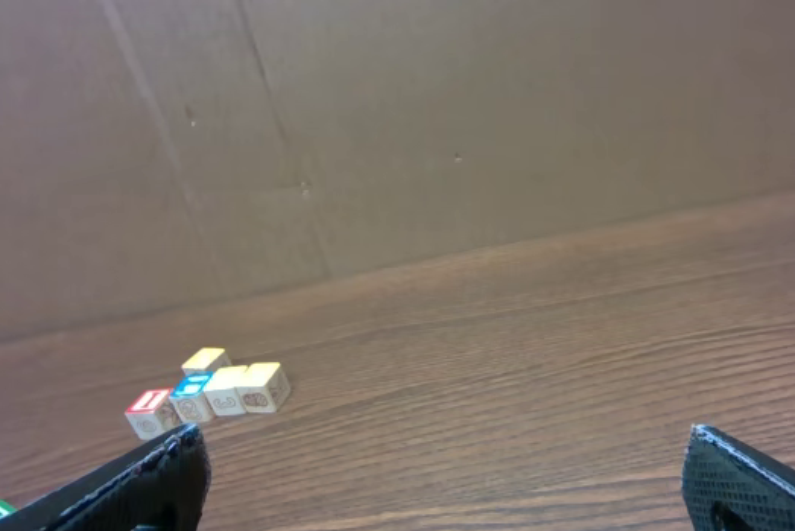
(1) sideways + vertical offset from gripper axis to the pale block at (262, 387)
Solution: Left: 6.0 in, down: 7.3 in
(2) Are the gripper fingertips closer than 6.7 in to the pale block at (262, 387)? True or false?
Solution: False
